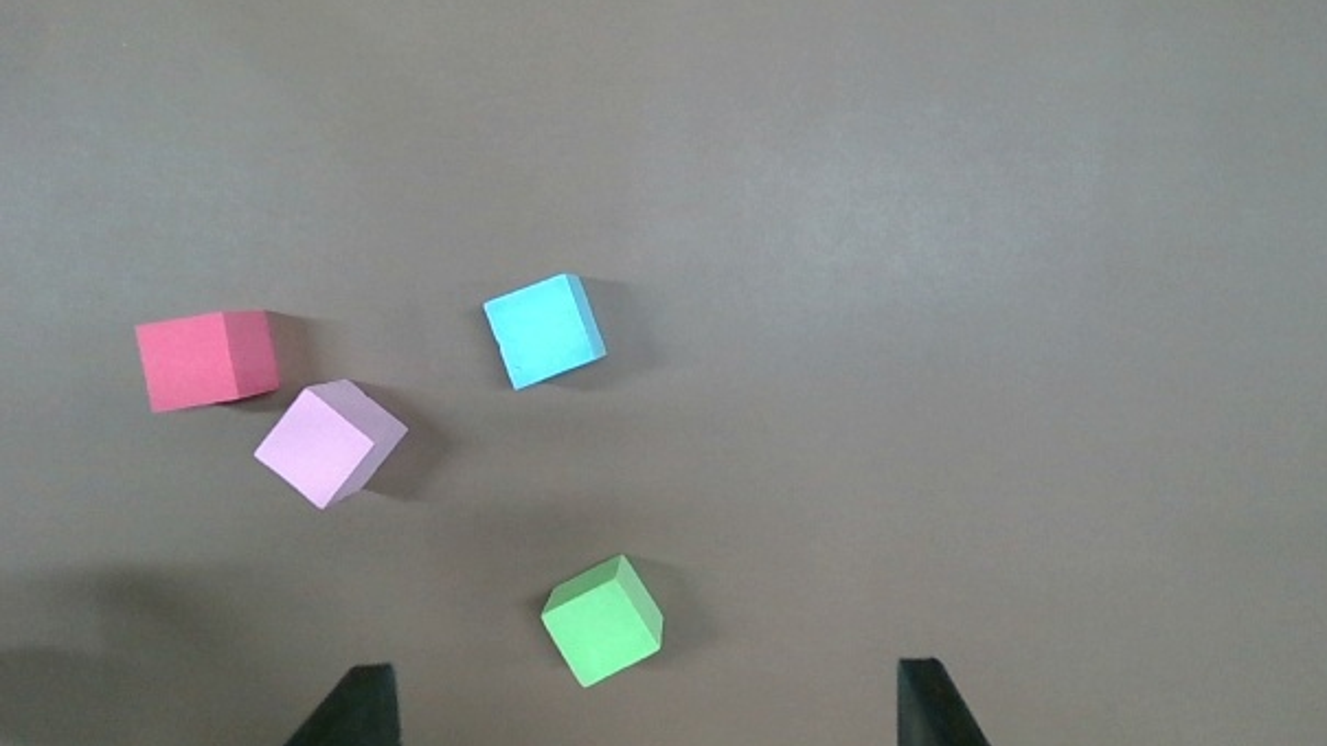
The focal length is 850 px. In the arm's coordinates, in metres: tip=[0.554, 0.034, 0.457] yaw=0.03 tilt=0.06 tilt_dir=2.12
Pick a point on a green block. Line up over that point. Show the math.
Green block: at (602, 617)
Where the gripper would land: (704, 403)
Offset right in the image ≈ -0.069 m
Offset up in the image ≈ -0.138 m
Image right, in the arm's axes = (cos(yaw), sin(yaw)) = (cos(0.03), sin(0.03)) = (1.000, 0.030)
Image up, in the arm's axes = (-sin(yaw), cos(yaw)) = (-0.030, 1.000)
Move = offset right × image right + offset up × image up = -0.069 × (1.000, 0.030) + (-0.138) × (-0.030, 1.000) = (-0.065, -0.140) m
Goal = tip + move = (0.554, 0.034) + (-0.065, -0.140) = (0.489, -0.106) m
Distance to move = √((-0.065)² + (-0.140)²) = 0.154 m
Lined up before moving (within 0.02 m)? 0.154 ≥ 0.02, so no
